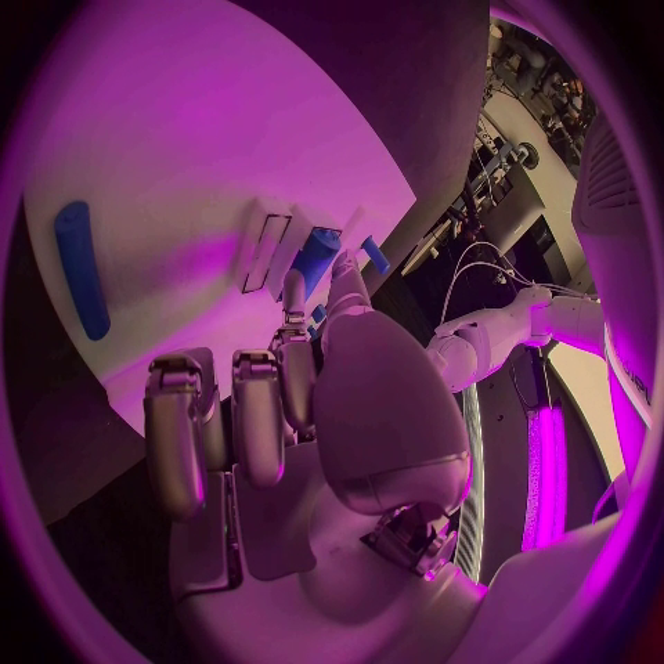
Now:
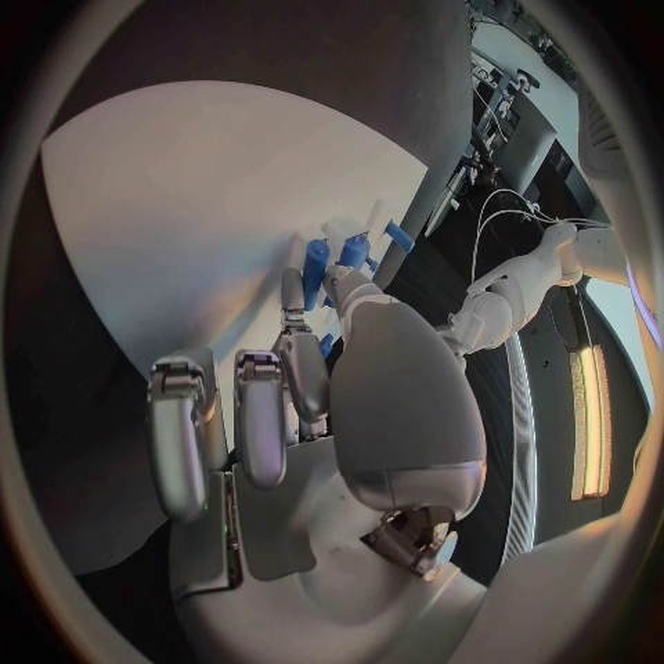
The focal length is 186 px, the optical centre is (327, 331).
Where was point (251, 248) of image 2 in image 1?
[202, 196]
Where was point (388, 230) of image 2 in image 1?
[365, 245]
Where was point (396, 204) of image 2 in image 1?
[378, 221]
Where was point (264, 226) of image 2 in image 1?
[223, 175]
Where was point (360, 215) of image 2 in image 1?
[338, 214]
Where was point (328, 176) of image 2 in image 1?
[308, 150]
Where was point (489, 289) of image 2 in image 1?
[456, 333]
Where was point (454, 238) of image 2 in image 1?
[428, 284]
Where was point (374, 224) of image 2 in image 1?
[351, 231]
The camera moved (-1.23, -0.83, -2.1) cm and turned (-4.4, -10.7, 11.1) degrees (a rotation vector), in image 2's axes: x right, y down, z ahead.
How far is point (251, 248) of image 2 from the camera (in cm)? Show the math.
Match in image 1: (202, 196)
Lens distortion: too large to triangulate
Depth by eye ~ 9.6 cm
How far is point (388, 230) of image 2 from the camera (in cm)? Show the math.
Match in image 1: (365, 245)
Lens distortion: too large to triangulate
Depth by eye ~ 23.7 cm
